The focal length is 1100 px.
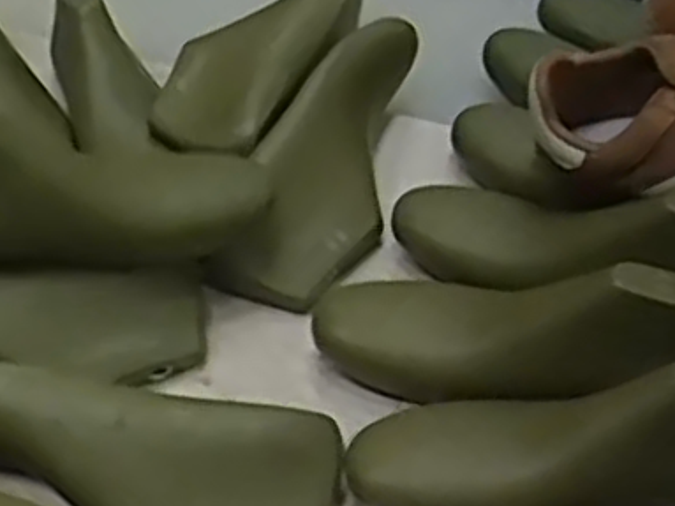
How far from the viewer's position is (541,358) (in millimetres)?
627

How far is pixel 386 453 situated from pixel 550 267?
175 mm

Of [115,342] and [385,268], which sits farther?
[385,268]

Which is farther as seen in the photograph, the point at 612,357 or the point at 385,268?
the point at 385,268

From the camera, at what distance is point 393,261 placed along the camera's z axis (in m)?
0.743

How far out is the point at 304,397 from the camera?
2.154ft

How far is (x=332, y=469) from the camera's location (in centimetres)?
58.5

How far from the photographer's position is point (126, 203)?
2.113 feet

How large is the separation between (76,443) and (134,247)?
0.131m

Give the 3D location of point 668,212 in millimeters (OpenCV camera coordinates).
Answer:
(197, -24, 645)

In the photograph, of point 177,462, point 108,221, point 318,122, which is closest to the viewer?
point 177,462

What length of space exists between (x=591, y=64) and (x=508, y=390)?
22.3cm

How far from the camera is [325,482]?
0.582m

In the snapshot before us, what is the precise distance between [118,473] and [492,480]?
19.6cm

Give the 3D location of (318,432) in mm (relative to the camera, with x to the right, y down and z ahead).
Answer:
(-10, 97, 589)

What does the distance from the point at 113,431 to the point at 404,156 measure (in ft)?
1.136

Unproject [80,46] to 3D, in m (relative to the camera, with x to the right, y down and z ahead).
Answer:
(-0.184, -0.147, 0.810)

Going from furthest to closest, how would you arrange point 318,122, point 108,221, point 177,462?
point 318,122 → point 108,221 → point 177,462

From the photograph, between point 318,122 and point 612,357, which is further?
point 318,122

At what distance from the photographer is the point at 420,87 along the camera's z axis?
103.8cm

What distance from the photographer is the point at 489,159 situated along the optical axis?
0.782 m

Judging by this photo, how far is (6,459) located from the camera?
60.6 cm

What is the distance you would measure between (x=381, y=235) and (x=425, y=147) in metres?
0.089
